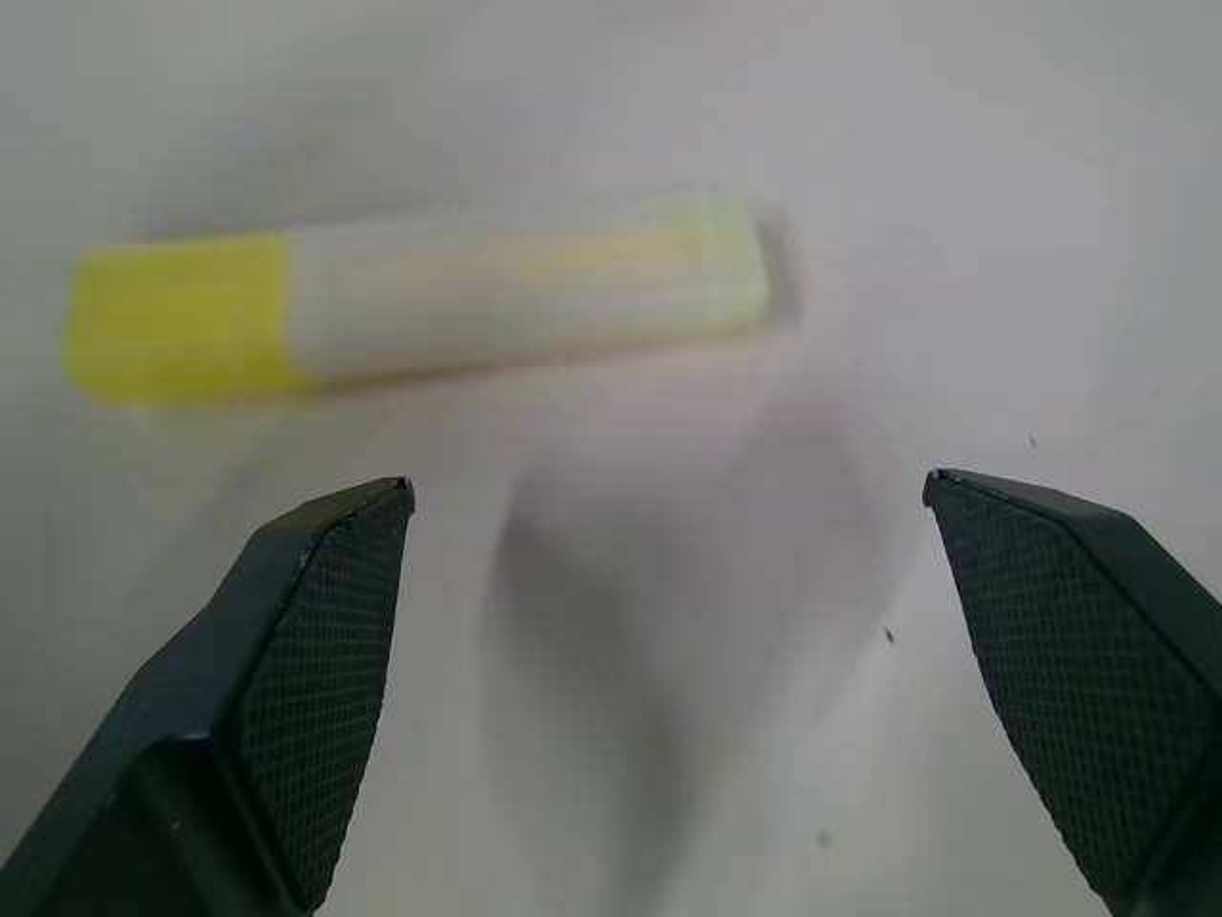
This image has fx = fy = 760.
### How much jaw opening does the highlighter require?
around 1.0 inches

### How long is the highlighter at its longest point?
around 4.6 inches

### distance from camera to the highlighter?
around 4.7 inches

